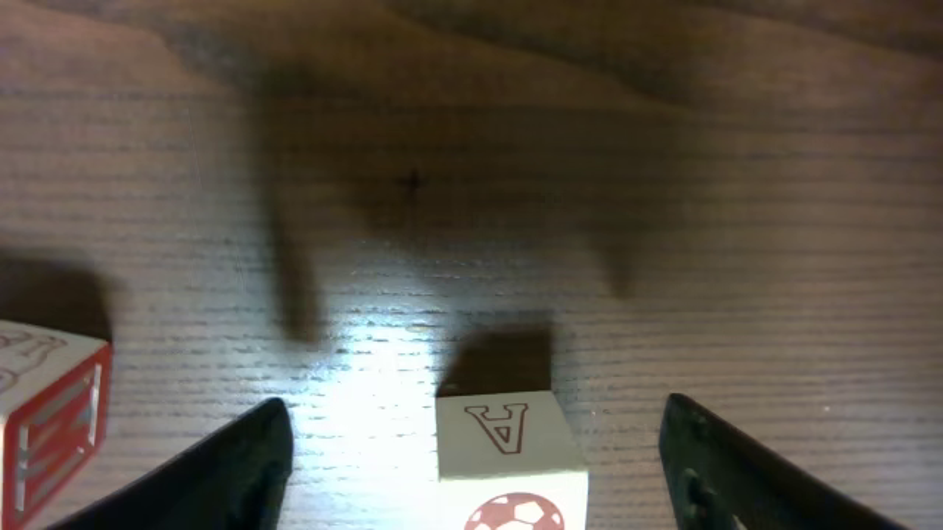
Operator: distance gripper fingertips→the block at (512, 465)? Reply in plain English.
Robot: 1.2 cm, roughly.
